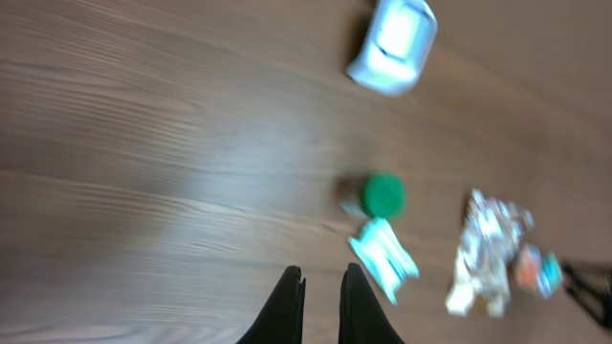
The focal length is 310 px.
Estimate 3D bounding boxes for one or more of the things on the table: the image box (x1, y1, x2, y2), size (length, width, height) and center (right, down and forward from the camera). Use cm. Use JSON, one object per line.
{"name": "jar with green lid", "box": [340, 173, 407, 219], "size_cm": [6.6, 6.6, 8.6], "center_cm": [9.2, 3.6, 46.4]}

